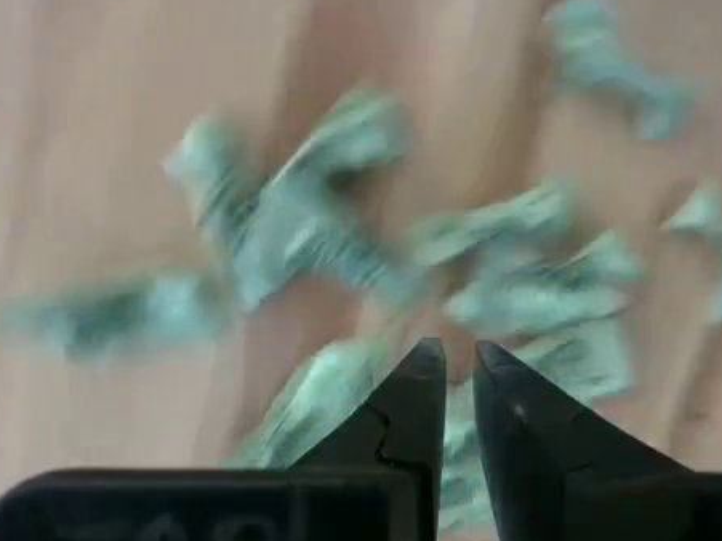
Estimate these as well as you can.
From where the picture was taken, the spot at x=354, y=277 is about 0.173 m away.
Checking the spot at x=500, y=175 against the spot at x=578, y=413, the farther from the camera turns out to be the spot at x=500, y=175.
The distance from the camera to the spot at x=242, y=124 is 0.164 m.
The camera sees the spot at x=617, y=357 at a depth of 0.176 m.
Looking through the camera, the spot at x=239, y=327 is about 0.176 m away.
